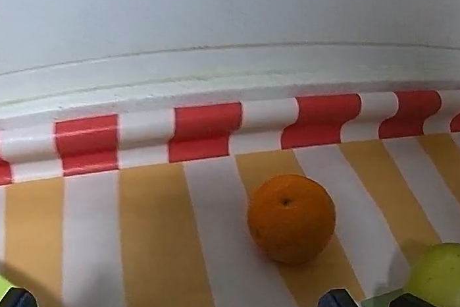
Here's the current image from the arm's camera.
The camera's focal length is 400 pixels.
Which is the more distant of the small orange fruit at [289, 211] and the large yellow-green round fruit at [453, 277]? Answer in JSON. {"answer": "small orange fruit"}
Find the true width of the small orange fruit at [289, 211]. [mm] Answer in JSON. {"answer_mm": 41}
